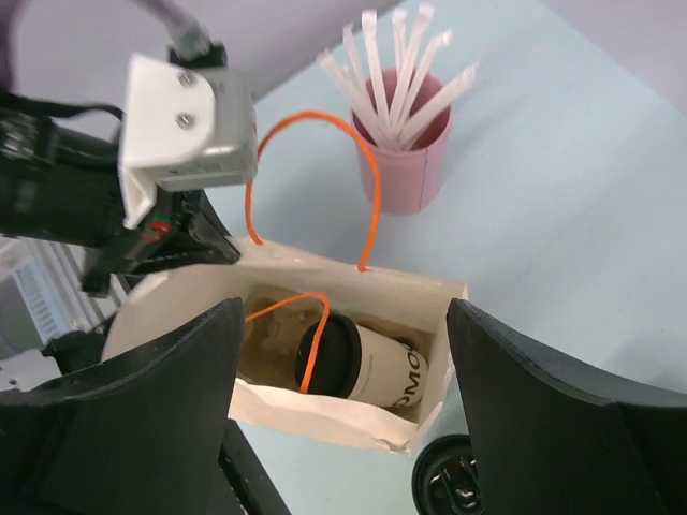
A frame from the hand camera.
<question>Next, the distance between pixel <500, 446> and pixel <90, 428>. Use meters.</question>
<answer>Close to 0.085 m.</answer>
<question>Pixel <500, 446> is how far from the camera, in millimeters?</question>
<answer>That's 97 mm.</answer>
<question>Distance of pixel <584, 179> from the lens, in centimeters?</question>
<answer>Maybe 53.2 cm.</answer>
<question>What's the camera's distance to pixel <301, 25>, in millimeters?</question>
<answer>It's 647 mm away.</answer>
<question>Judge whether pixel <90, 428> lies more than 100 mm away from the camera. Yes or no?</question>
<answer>no</answer>
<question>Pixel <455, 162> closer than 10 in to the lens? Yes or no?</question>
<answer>no</answer>
